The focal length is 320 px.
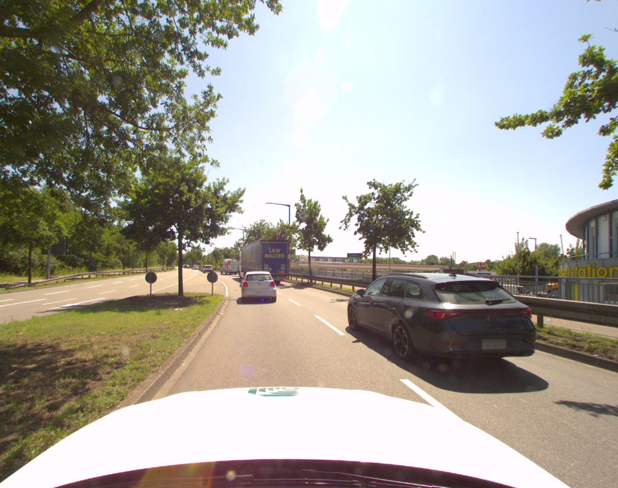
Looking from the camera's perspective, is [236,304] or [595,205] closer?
[236,304]

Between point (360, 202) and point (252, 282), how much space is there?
7751 mm

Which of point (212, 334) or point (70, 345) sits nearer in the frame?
point (70, 345)

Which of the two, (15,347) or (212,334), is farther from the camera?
(212,334)

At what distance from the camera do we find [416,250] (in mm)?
17683

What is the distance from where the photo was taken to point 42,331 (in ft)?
20.6

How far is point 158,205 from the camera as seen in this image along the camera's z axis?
14335 mm

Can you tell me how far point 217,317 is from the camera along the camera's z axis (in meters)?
9.95

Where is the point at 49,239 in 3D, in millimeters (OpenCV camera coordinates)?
(-21163, -466, 23358)

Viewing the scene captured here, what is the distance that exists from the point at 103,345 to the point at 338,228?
14209mm

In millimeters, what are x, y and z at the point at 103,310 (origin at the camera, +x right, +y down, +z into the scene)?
(-7232, 2292, 10116)

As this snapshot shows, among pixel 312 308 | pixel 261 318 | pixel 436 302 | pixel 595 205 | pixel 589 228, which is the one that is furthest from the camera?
pixel 589 228

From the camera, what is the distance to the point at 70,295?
58.0 ft

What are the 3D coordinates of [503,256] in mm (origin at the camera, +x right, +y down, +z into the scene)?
(20114, 1401, 36287)

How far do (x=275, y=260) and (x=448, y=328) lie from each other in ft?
79.3

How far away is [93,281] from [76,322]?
30379 millimetres

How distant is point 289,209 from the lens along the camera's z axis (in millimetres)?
36249

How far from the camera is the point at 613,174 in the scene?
23.5 feet

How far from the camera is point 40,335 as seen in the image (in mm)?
5985

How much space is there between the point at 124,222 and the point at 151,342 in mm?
2883

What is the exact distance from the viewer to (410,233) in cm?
1667

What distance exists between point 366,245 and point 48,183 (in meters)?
16.2

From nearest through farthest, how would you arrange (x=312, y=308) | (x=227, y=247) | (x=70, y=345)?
1. (x=70, y=345)
2. (x=312, y=308)
3. (x=227, y=247)
